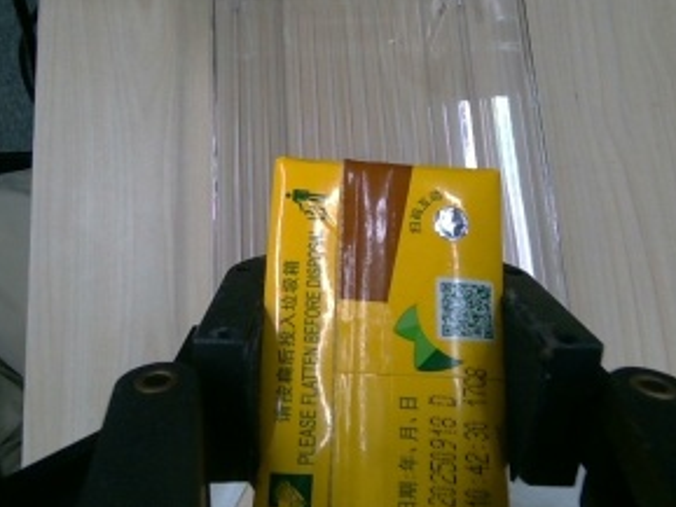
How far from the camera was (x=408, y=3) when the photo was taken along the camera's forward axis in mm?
342

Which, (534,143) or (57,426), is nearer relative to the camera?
(57,426)

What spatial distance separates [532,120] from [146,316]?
0.877 ft

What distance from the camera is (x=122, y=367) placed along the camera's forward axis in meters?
0.28

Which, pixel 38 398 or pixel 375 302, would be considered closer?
pixel 375 302

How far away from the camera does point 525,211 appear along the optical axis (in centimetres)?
31.6

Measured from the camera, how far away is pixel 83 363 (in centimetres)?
27.8

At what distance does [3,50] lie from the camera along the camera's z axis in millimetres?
1015

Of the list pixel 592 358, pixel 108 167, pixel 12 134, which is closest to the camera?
pixel 592 358

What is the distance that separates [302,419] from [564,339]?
3.5 centimetres

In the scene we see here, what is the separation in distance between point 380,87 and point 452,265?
0.909 ft

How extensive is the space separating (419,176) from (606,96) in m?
0.32

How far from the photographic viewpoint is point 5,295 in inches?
14.48

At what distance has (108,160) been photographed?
0.30 m

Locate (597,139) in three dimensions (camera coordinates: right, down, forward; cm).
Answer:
(16.6, -7.4, 33.1)

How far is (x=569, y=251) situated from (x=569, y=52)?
0.14 metres

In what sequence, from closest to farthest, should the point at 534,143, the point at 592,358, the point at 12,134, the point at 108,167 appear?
1. the point at 592,358
2. the point at 108,167
3. the point at 534,143
4. the point at 12,134

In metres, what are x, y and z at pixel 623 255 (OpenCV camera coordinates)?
(0.174, 0.001, 0.315)

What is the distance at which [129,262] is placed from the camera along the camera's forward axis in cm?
29.1

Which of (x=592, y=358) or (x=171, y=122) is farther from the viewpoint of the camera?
(x=171, y=122)

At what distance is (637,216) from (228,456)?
0.33 meters

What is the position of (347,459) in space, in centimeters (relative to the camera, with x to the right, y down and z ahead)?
(0.1, 2.7, 6.6)

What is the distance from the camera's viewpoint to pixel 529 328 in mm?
66
